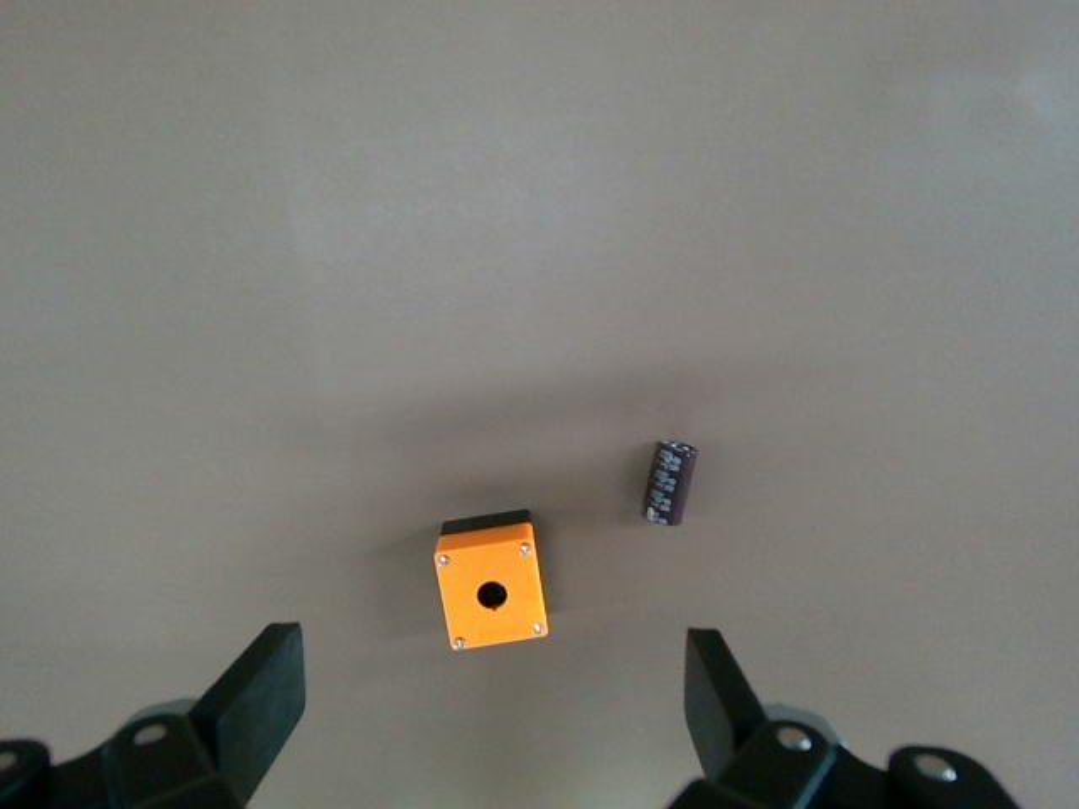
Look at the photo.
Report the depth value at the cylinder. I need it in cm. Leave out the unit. 50.3
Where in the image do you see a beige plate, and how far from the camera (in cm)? Not visible.
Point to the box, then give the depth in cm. column 489, row 582, 47.9 cm
